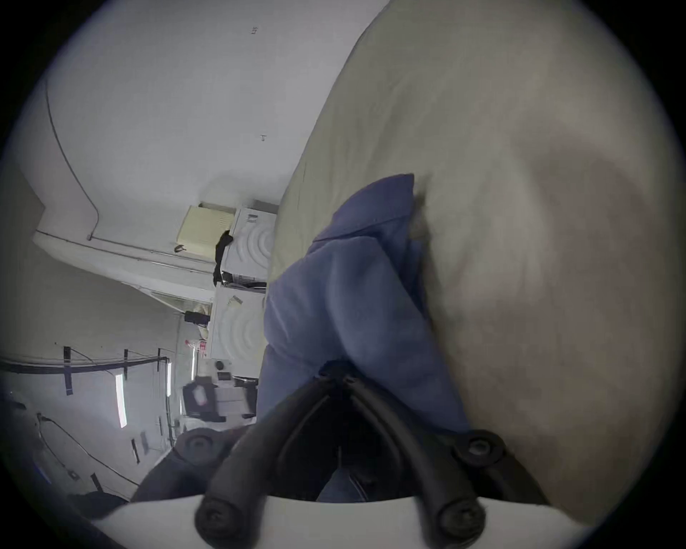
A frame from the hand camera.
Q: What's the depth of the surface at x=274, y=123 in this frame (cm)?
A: 88 cm.
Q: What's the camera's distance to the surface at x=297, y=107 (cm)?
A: 80 cm.
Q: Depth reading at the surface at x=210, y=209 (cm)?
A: 147 cm.
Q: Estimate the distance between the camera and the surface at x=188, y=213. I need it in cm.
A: 135 cm.
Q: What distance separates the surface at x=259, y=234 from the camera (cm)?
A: 139 cm.
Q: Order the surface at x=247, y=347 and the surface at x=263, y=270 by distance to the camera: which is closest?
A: The surface at x=247, y=347.
